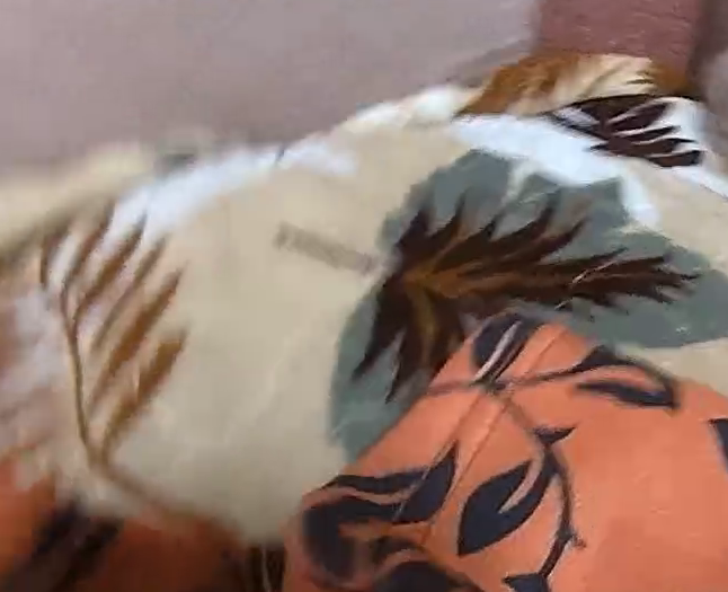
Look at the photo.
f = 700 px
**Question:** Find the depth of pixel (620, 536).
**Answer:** 4.3 inches

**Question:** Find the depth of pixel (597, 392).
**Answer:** 5.2 inches

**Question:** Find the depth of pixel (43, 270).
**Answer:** 8.1 inches

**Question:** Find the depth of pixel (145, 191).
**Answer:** 9.3 inches

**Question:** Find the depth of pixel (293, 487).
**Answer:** 5.7 inches

